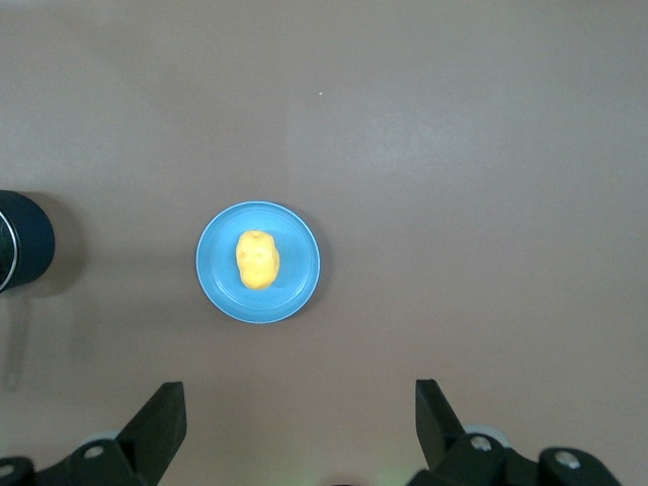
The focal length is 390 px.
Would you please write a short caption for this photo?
Yellow lumpy object on a blue plate

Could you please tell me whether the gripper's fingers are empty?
Yes, they are empty.

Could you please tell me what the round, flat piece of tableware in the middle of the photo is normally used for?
It is normally used for holding or serving food.

What's the straight distance from the potato at [257, 259] over to pixel [253, 19]?
approx. 36.4 cm

